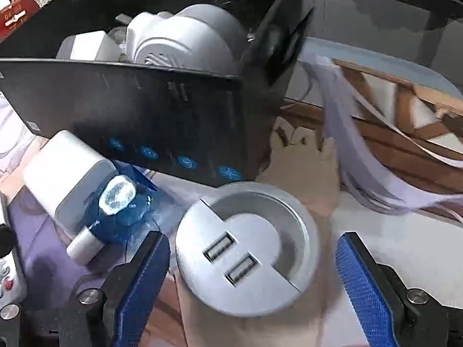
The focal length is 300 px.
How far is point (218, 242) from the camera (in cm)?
10.6
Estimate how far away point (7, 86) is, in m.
0.14
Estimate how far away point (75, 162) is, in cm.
13.0
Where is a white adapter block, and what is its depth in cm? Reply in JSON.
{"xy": [68, 178], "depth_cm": 12.5}
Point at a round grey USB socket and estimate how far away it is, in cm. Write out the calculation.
Position in the image: (246, 246)
Edges: (176, 259), (319, 241)
Span in the image = √((319 − 176)² + (259 − 241)²) = 144 px
Actual span ≈ 5.3 cm
Depth = focal length × actual span / span in the image = 300 × 5.3 / 144 = 11.0 cm
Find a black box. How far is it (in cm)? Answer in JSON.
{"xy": [151, 112], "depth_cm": 11.4}
